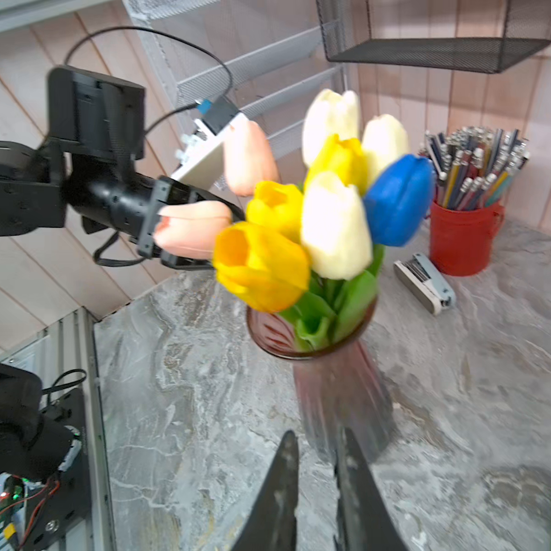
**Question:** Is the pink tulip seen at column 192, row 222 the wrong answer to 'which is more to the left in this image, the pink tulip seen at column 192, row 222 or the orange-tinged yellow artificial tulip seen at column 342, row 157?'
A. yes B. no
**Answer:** B.

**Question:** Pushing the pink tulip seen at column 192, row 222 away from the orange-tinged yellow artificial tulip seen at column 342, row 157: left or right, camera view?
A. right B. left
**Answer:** B.

